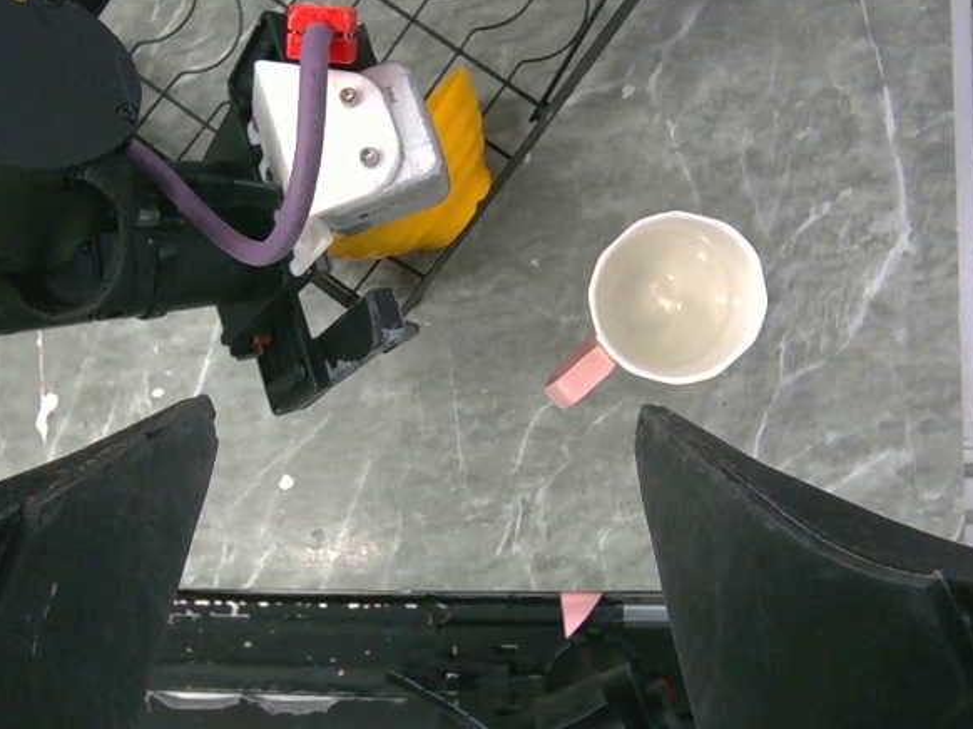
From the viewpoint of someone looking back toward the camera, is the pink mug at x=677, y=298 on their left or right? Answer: left
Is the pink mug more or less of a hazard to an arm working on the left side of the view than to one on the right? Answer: less
